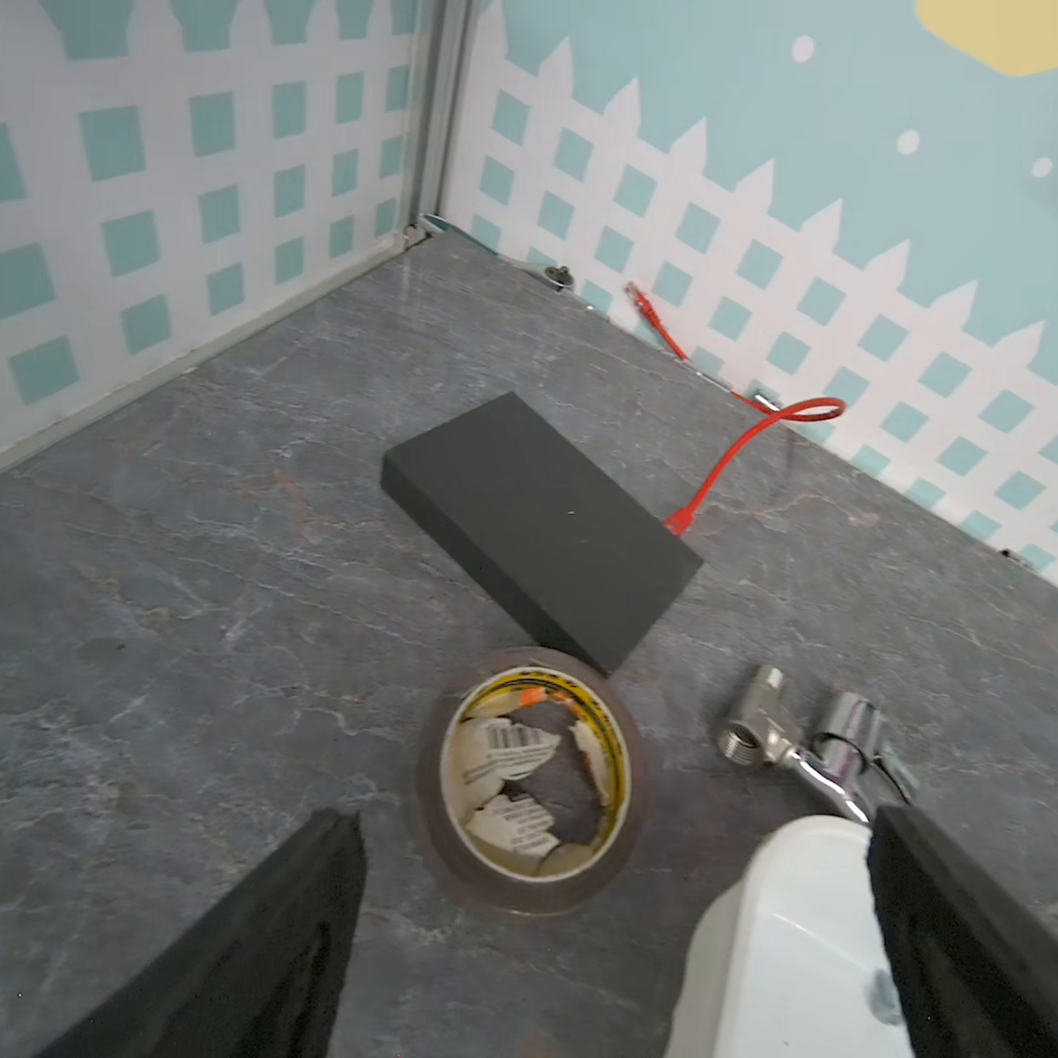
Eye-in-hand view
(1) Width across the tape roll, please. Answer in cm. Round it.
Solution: 10
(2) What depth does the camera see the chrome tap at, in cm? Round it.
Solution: 30
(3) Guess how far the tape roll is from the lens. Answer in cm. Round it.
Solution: 21
